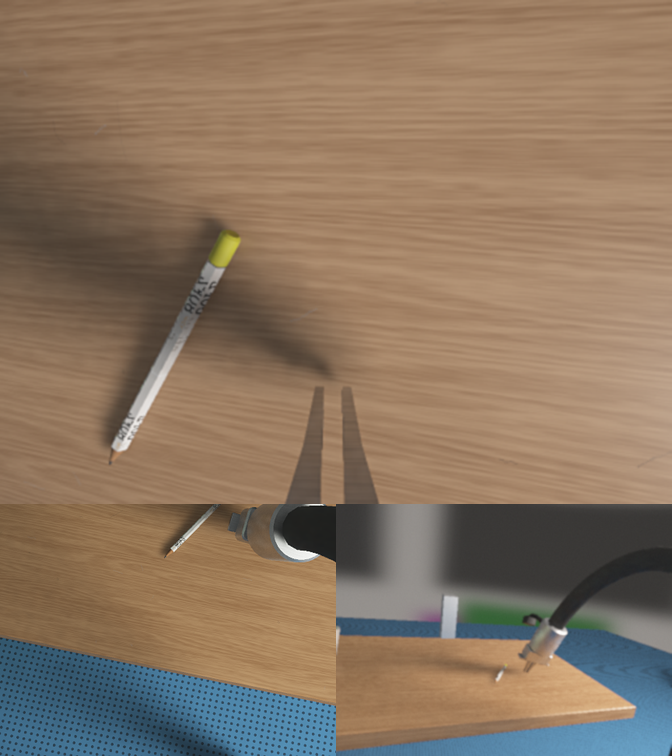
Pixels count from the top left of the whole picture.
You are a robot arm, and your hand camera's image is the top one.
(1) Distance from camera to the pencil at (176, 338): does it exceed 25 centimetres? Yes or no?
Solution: no
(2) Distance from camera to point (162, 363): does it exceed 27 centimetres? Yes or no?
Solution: no
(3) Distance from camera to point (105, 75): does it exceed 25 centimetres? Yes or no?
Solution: no
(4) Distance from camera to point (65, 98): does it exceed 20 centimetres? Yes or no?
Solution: no
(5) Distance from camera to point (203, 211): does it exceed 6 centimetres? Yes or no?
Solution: yes
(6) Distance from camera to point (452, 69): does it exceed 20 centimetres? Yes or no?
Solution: no
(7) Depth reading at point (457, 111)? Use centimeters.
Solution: 10.8 centimetres
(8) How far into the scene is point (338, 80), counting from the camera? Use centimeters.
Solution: 11.4 centimetres
